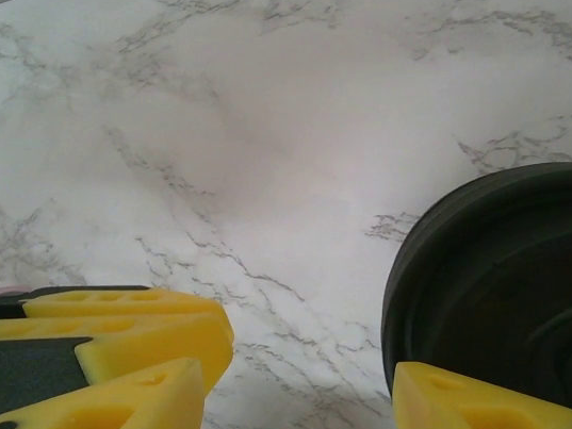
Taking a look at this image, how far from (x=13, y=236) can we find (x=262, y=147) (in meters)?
0.238

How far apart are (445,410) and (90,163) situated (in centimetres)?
29.0

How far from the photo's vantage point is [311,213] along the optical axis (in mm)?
214

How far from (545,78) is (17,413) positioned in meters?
0.199

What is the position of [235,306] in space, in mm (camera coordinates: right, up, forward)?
(-28, -51, 234)

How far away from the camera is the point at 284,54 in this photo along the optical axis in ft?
0.738

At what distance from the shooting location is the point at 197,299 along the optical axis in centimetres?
13.6

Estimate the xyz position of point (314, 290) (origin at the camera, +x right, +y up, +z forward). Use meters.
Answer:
(0.015, -0.038, 0.212)

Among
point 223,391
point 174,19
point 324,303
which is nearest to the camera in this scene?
point 324,303

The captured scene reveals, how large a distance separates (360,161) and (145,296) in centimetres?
11.6

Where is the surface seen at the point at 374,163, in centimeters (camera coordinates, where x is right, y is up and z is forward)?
(4.2, 2.4, 20.0)

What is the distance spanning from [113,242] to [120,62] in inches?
4.79

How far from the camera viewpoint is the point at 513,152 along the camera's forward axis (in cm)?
17.1

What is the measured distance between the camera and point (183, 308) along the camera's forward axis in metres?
0.131

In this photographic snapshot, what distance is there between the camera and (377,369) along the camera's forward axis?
0.195 metres

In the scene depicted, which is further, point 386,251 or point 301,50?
point 301,50

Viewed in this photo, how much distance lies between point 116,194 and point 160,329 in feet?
0.652

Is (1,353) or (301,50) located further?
(301,50)

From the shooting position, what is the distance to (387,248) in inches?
7.67

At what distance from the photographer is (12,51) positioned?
1.139 ft

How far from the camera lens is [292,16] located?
22.4 centimetres

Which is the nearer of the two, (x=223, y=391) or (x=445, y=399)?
(x=445, y=399)

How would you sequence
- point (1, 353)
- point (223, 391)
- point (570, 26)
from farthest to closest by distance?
point (223, 391)
point (570, 26)
point (1, 353)
